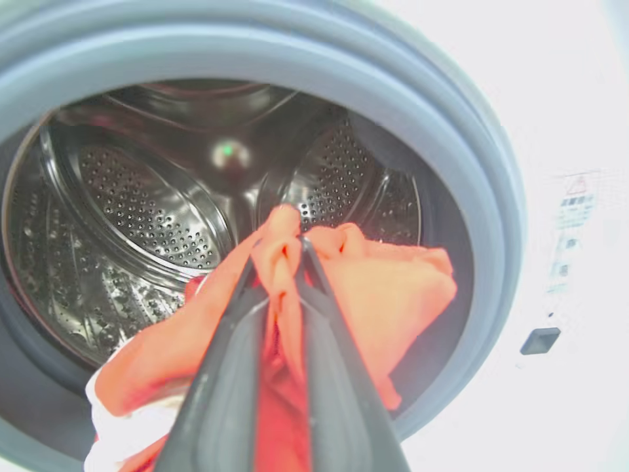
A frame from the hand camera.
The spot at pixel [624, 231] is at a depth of 185 mm.
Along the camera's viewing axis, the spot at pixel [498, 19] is 121 mm out.
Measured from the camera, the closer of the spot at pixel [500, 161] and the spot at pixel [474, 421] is the spot at pixel [500, 161].
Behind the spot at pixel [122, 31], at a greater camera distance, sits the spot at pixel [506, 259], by 84 mm.
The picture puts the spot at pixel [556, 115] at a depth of 146 mm.
